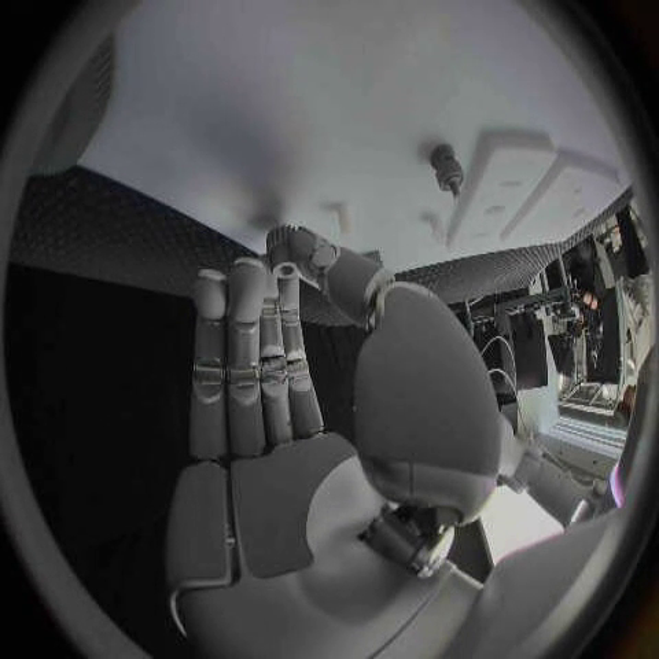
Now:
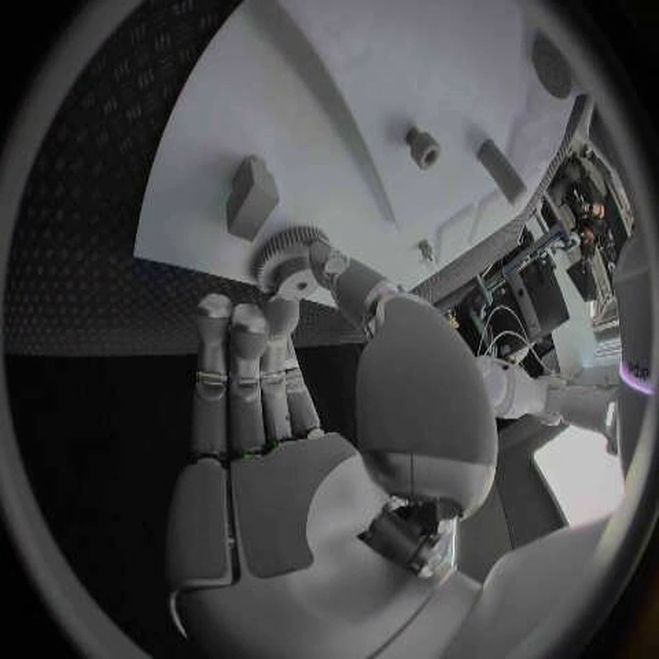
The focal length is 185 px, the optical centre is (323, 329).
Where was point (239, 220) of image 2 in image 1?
moved
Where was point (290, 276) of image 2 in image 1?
moved
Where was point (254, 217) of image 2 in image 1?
moved
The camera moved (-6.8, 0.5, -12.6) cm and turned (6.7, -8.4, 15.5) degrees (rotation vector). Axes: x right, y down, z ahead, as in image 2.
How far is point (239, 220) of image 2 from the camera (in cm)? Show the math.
Match in image 1: it moved, so can't triangulate
Depth: about 6.2 cm
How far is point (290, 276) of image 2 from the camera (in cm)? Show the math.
Match in image 1: it moved, so can't triangulate
Depth: about 11.6 cm
